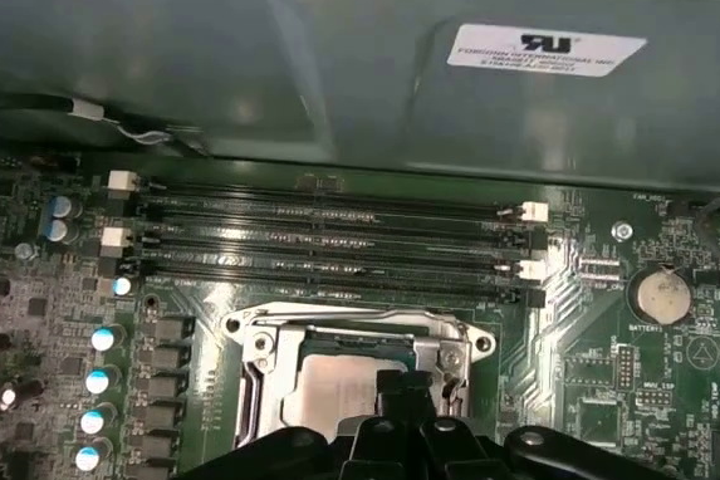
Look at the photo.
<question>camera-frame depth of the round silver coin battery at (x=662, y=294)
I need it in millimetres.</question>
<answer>The camera is 184 millimetres from the round silver coin battery at (x=662, y=294).</answer>
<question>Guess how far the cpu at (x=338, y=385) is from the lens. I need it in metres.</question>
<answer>0.177 metres, roughly.</answer>
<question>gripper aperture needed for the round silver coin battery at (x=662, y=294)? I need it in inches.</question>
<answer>Approximately 0.8 inches.</answer>
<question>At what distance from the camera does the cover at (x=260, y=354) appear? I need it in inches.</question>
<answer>Roughly 7.1 inches.</answer>
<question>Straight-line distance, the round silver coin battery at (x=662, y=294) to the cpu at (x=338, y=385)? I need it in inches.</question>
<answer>About 4.9 inches apart.</answer>
